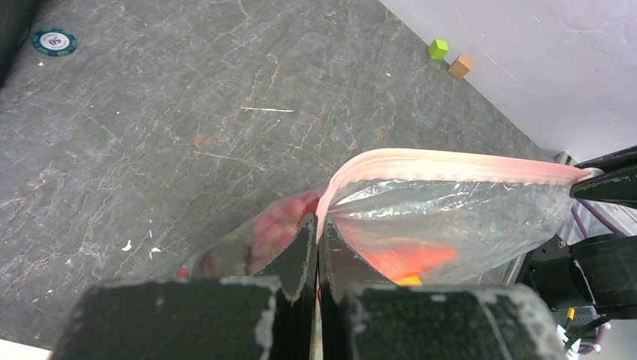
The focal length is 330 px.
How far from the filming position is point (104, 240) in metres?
0.304

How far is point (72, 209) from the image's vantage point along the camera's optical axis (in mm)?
306

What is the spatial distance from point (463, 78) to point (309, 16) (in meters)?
0.311

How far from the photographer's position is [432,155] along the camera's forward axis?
0.565 feet

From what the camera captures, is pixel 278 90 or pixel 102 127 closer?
pixel 102 127

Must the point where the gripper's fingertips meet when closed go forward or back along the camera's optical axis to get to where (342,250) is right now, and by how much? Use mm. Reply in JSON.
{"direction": "back", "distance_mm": 52}

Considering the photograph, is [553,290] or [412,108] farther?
[412,108]

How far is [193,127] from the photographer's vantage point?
1.260 ft

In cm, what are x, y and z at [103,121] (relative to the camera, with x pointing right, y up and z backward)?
(-24.0, 6.4, -35.1)

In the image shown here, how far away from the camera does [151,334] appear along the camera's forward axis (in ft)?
0.100

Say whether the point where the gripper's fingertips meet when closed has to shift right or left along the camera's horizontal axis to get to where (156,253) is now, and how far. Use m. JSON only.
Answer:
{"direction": "left", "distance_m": 0.161}

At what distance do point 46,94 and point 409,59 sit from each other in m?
0.526

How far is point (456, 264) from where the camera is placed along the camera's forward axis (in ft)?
0.864

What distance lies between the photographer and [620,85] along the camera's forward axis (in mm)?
512

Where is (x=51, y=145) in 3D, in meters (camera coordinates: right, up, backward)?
(-0.274, 0.036, -0.323)

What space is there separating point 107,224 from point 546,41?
68.4 centimetres

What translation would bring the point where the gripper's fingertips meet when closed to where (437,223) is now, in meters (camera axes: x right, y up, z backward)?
(0.078, -0.010, -0.067)

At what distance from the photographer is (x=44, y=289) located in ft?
0.898

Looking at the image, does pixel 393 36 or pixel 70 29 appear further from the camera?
pixel 393 36

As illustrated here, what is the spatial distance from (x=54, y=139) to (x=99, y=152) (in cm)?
4.2

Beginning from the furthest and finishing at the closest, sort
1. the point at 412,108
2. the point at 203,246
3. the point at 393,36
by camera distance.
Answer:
the point at 393,36
the point at 412,108
the point at 203,246

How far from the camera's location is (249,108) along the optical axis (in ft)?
1.385

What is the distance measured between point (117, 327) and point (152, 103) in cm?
40.7

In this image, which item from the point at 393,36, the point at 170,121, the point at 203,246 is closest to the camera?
the point at 203,246

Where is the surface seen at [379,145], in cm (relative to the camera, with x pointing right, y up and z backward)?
(8.1, 5.1, -47.2)

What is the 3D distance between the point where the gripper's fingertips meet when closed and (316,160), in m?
0.277

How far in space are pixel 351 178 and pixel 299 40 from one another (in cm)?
42.7
